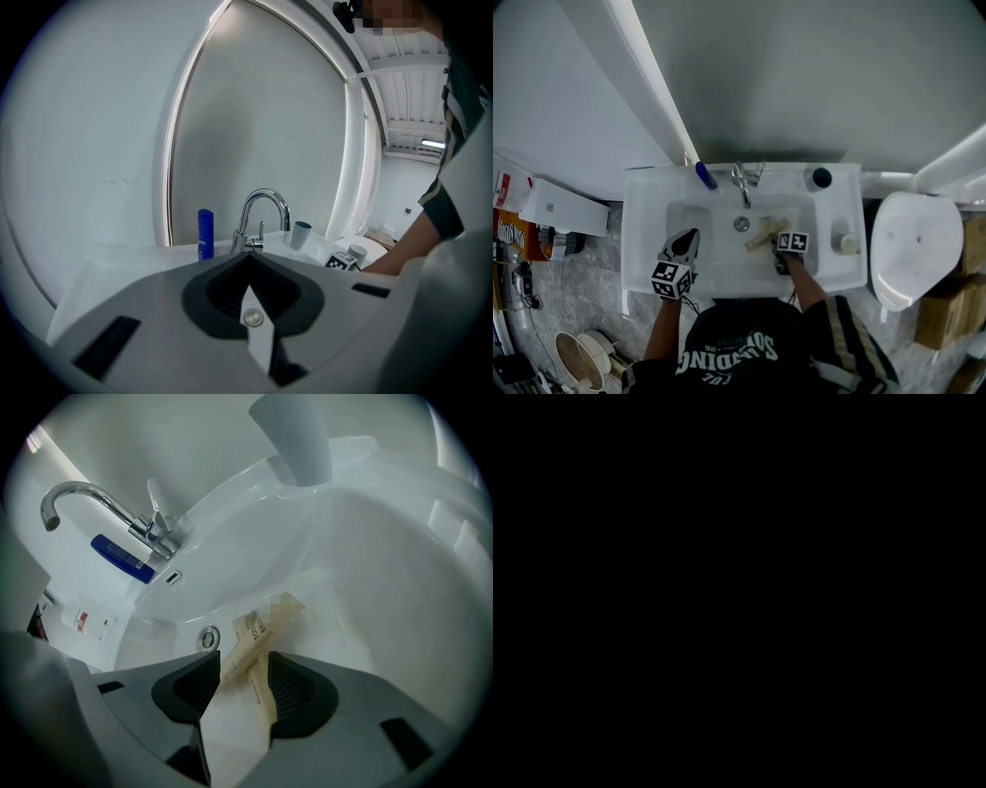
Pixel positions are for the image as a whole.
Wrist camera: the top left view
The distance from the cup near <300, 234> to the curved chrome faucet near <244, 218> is 28.2cm.
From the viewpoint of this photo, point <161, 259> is 27.5cm away.
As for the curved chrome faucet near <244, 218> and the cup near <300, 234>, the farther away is the cup.
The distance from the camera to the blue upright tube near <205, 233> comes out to 25.4cm.
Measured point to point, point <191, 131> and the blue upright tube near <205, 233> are 37.2cm apart.
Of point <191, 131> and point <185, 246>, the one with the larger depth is point <191, 131>.
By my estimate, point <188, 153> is 39.6cm from the camera.
